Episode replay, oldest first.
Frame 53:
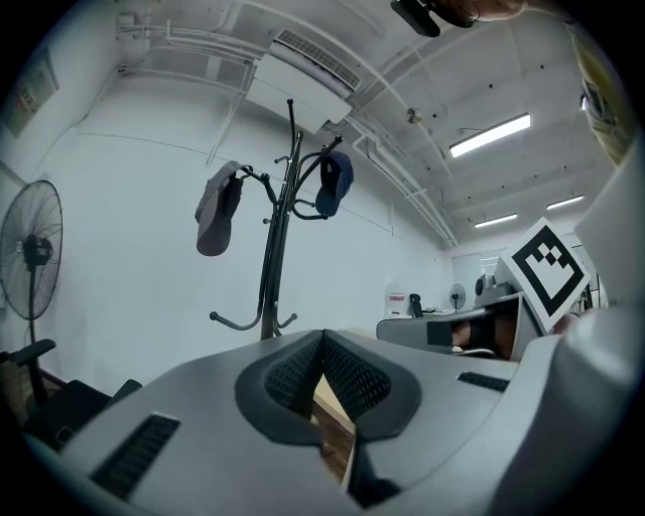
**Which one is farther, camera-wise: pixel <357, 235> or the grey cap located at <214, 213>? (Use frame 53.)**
pixel <357, 235>

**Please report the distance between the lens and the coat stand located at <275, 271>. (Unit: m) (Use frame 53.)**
0.39

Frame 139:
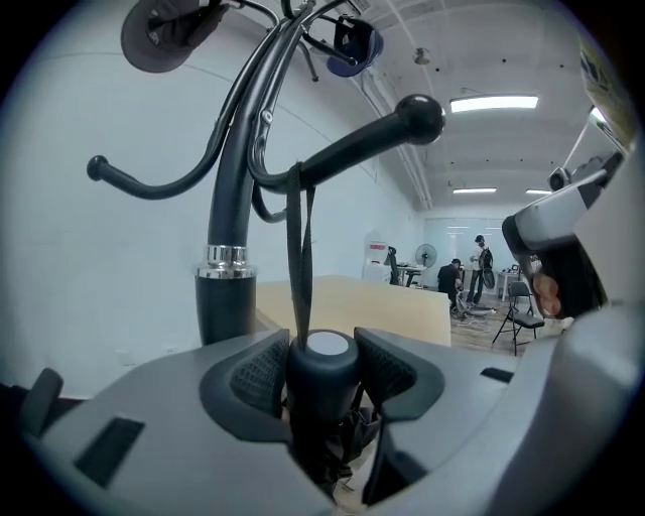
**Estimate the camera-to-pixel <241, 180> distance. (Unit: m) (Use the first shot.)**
0.43

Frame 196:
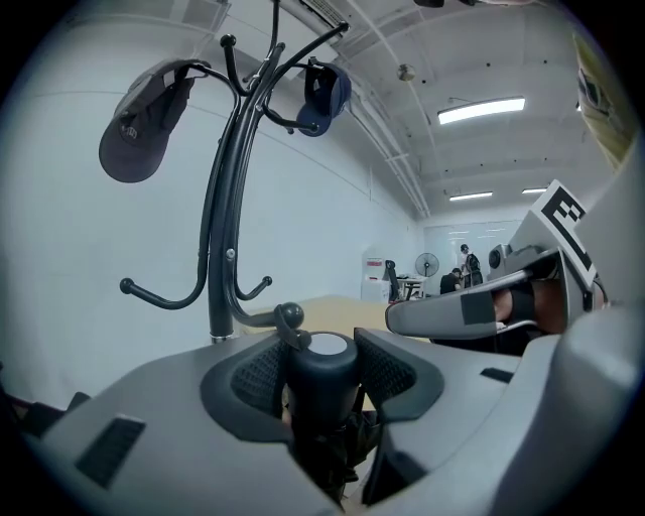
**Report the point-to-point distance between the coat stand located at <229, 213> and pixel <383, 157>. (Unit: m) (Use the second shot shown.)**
3.41

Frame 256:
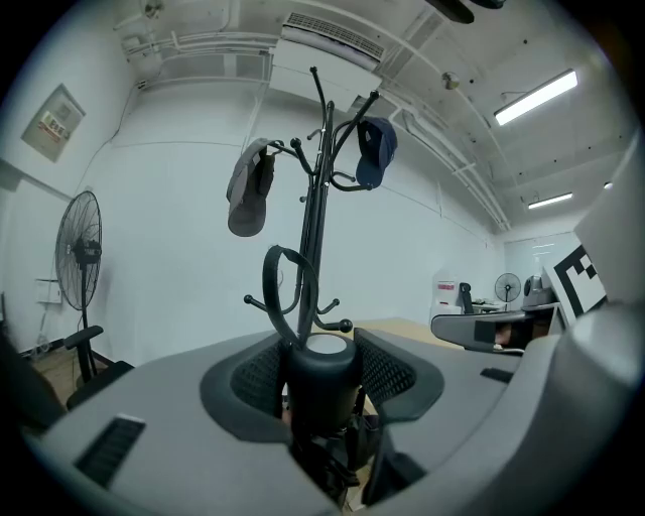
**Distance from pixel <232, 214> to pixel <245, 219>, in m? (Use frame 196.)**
0.97

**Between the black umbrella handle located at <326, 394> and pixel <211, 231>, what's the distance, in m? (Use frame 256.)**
1.28

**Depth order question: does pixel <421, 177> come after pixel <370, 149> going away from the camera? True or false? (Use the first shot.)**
true

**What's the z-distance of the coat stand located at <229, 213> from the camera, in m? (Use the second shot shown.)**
0.10

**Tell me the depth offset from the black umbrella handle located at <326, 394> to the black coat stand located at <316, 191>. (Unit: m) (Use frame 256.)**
0.28

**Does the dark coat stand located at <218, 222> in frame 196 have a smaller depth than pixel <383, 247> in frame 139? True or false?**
true

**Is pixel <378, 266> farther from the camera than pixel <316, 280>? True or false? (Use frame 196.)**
true

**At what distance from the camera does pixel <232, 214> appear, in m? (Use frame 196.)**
0.19

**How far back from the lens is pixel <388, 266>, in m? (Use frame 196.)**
2.85

